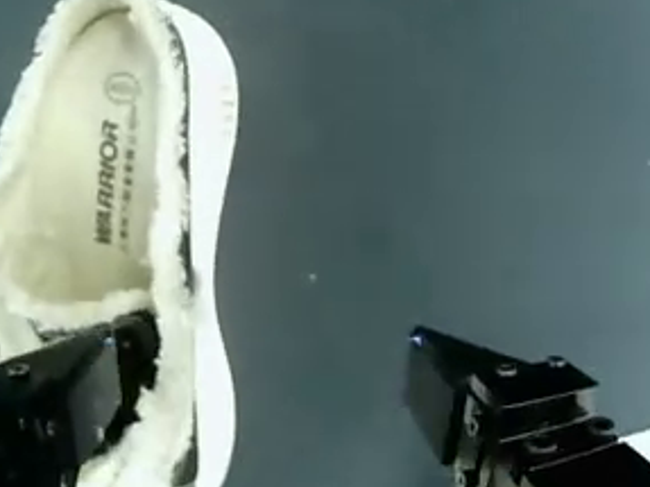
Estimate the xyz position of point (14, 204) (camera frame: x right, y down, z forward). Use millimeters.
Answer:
(-106, -10, 140)

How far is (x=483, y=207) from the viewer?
0.642 feet

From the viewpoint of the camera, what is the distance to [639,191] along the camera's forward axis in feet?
0.625

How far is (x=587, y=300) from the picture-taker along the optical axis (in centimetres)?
20.6

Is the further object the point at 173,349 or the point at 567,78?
the point at 567,78

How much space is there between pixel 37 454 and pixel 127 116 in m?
0.134

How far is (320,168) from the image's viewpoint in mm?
194

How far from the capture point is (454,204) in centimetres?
19.6

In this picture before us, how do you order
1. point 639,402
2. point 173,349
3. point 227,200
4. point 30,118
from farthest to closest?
point 639,402 → point 227,200 → point 30,118 → point 173,349

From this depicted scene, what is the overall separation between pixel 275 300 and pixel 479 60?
134mm

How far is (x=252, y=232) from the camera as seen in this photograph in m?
0.203

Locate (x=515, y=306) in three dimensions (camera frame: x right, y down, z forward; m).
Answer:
(0.087, 0.031, 0.207)

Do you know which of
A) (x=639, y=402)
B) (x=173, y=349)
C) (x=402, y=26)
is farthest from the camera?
(x=639, y=402)

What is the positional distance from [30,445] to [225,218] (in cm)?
14.7

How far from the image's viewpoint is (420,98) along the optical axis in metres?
0.185

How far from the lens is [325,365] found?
0.219m

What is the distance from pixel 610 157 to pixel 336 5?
0.139 meters

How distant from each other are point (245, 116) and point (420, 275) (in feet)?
0.327

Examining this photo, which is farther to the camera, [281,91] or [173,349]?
[281,91]

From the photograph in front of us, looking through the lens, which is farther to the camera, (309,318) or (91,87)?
(309,318)

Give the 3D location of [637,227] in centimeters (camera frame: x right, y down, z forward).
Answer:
(15.1, -0.1, 19.5)

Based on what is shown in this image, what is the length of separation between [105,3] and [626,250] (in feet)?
0.806

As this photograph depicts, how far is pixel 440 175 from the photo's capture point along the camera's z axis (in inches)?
7.59
